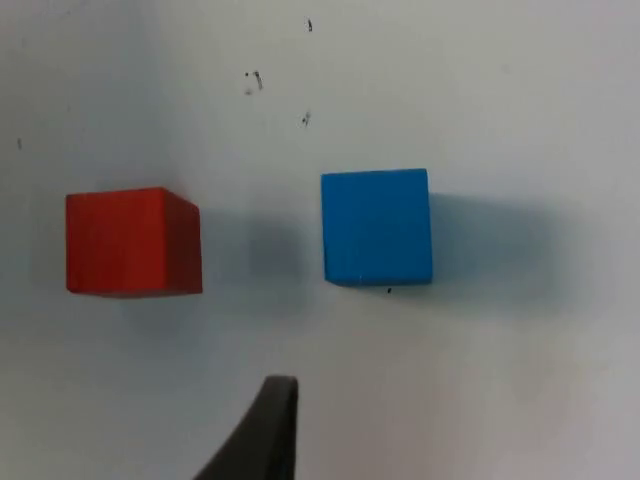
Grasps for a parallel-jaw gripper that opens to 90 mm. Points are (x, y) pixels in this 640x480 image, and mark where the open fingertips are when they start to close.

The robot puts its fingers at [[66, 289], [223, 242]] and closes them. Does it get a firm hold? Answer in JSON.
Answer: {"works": true}

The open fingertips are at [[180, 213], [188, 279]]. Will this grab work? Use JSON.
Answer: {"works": false, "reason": "too_narrow"}

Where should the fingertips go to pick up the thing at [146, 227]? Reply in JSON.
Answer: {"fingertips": [[118, 315], [164, 184]]}

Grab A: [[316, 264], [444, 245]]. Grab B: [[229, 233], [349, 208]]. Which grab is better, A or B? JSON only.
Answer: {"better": "A", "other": "finger_hits_object"}

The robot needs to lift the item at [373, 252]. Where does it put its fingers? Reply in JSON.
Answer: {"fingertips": [[309, 237], [451, 232]]}

